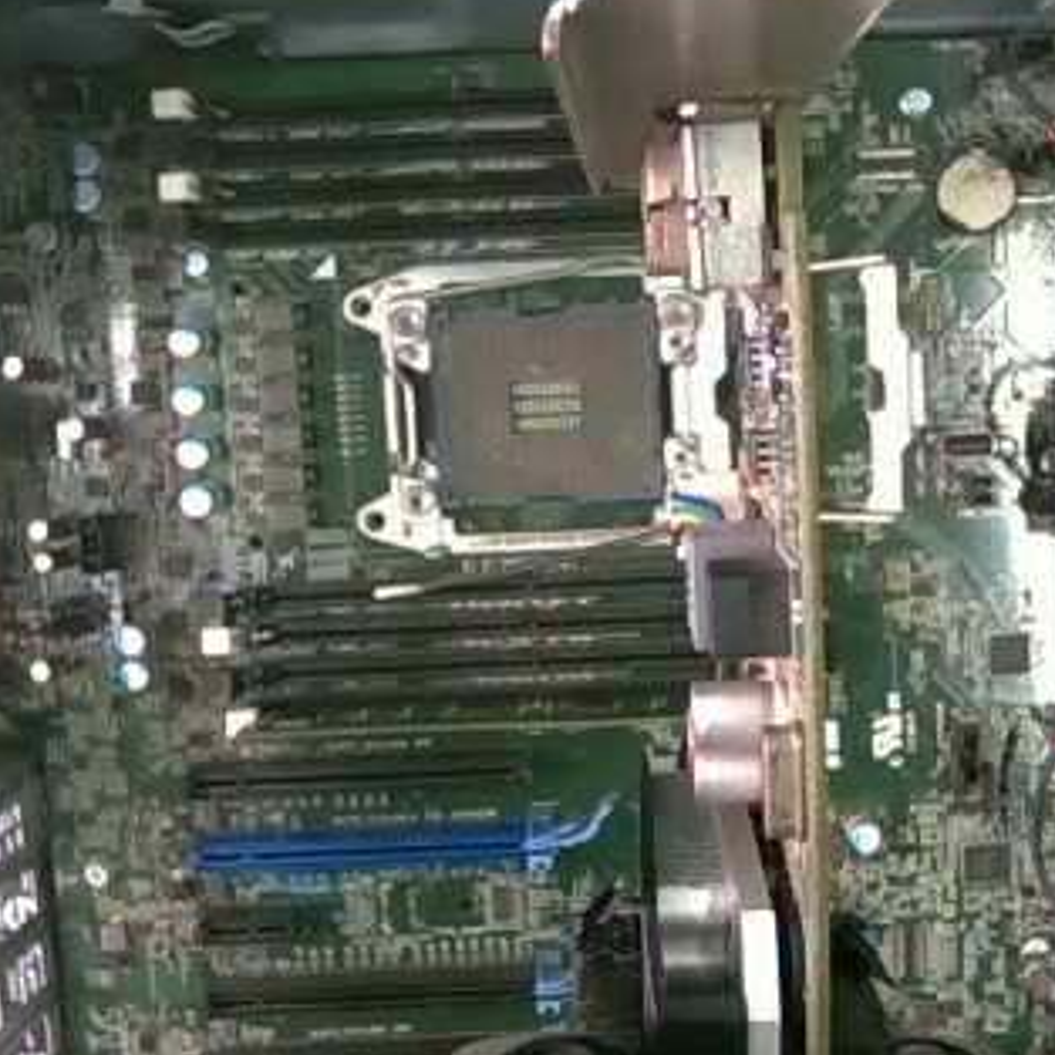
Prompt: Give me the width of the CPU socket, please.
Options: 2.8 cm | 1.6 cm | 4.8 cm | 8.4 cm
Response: 8.4 cm

